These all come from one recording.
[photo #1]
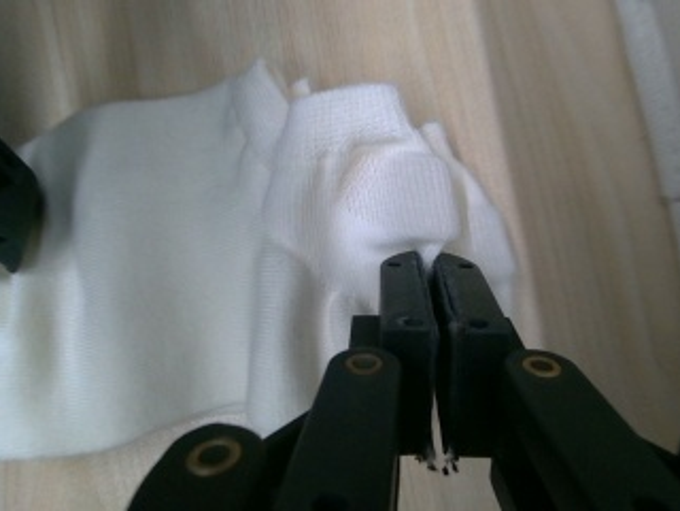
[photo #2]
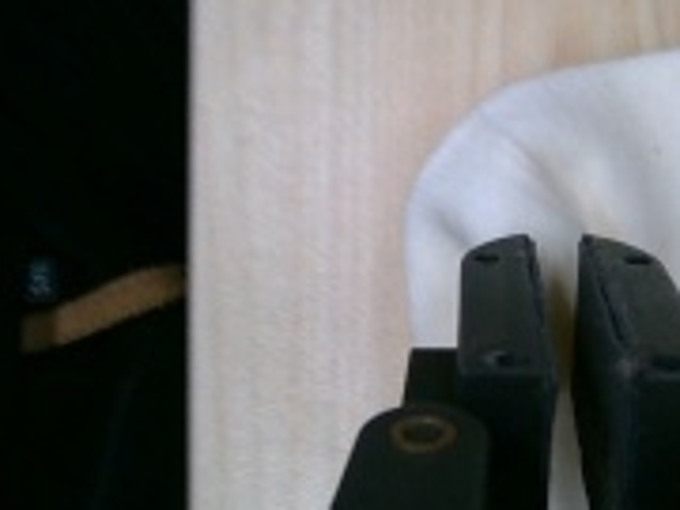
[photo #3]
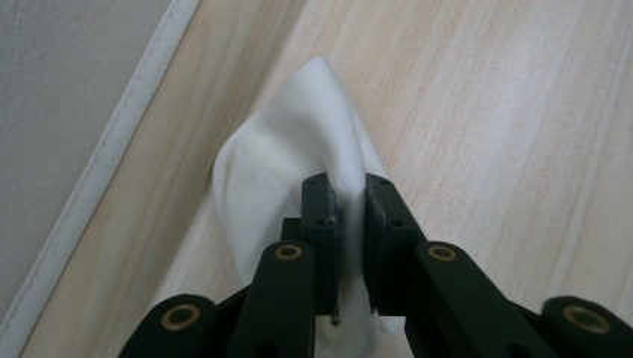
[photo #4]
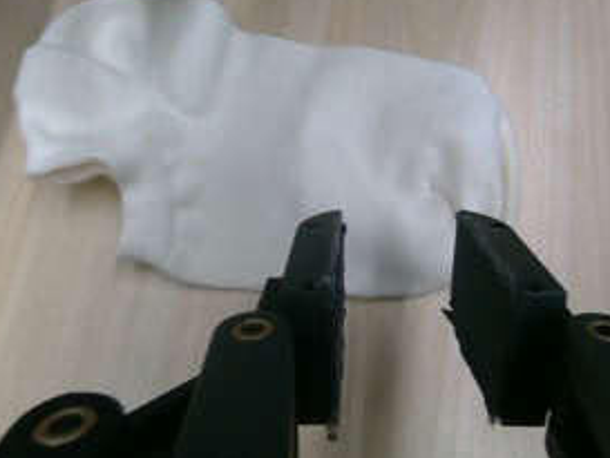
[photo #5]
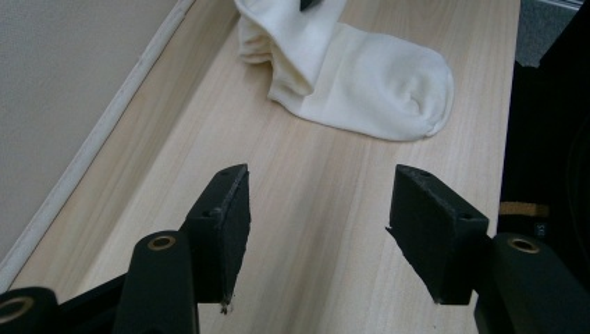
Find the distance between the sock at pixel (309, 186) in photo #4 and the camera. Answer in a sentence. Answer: The sock at pixel (309, 186) in photo #4 sits 15.3 centimetres from the camera.
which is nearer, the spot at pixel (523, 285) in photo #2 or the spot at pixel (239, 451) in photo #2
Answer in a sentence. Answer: Comparing the spot at pixel (523, 285) in photo #2 and the spot at pixel (239, 451) in photo #2, the smaller distance from the camera belongs to the spot at pixel (523, 285) in photo #2.
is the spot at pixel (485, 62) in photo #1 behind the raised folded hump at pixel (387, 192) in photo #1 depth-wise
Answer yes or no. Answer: yes
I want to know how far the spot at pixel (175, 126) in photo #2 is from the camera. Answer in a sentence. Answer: Looking through the camera, the spot at pixel (175, 126) in photo #2 is about 26.8 centimetres away.
